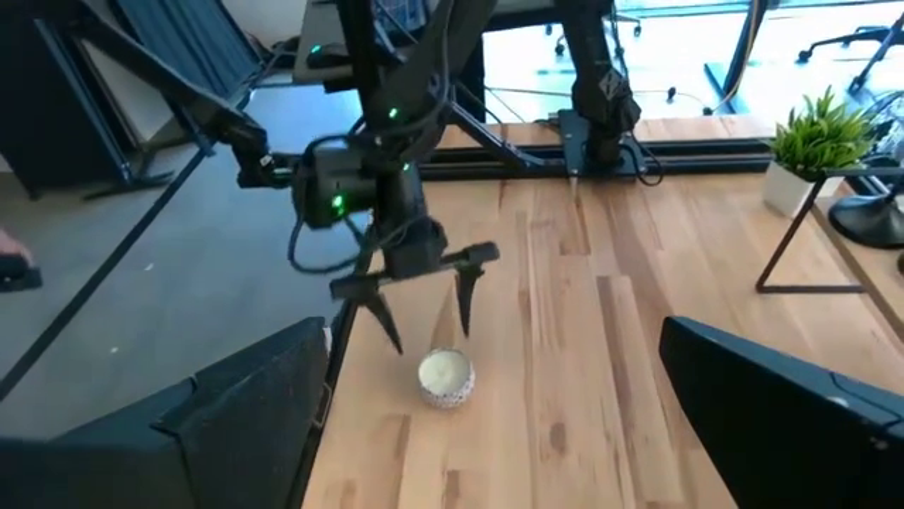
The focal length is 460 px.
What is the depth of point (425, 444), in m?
0.475
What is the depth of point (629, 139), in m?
0.794
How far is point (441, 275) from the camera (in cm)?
64.3
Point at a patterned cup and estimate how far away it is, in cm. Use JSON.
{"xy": [444, 369], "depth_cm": 50.6}
